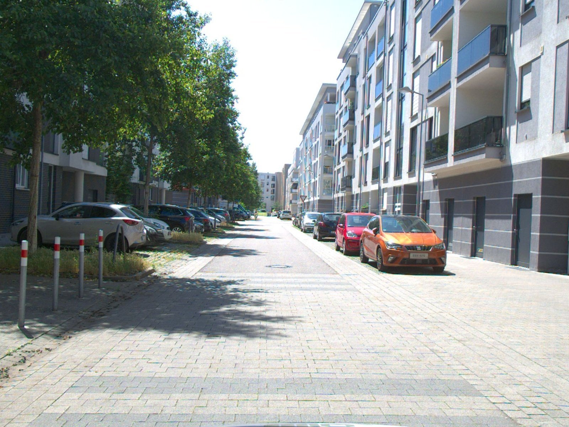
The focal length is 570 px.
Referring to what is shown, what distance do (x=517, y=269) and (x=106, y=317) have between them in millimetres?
12297

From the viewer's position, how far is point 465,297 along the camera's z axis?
10624mm

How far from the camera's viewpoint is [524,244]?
17398mm

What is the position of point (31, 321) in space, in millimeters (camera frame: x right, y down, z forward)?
(-3332, 1350, 7532)

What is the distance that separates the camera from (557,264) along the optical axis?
16.2m

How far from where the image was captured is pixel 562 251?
16147 millimetres

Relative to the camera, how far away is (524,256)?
17.4 metres

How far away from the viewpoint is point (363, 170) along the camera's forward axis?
149ft

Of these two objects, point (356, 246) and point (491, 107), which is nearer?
point (356, 246)

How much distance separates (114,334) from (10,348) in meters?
1.21

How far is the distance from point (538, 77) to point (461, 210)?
6950mm

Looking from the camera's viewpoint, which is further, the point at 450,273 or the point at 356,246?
the point at 356,246

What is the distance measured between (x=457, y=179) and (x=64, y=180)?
72.5 ft

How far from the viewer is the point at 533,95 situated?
16.8 metres

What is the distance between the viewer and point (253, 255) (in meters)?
19.9

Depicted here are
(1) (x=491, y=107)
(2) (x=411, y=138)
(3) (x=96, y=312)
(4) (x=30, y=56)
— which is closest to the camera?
(3) (x=96, y=312)

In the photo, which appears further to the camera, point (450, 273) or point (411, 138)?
point (411, 138)

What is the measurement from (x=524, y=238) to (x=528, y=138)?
283cm

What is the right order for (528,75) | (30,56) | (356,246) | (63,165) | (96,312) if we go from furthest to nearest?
(63,165)
(356,246)
(528,75)
(30,56)
(96,312)

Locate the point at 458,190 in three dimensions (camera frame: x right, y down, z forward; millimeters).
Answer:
(6935, -892, 22998)

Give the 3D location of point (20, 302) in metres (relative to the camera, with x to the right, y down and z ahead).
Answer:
(-4.06, 1.31, 8.79)

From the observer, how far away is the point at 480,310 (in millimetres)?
9138

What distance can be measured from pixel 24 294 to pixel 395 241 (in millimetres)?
9020
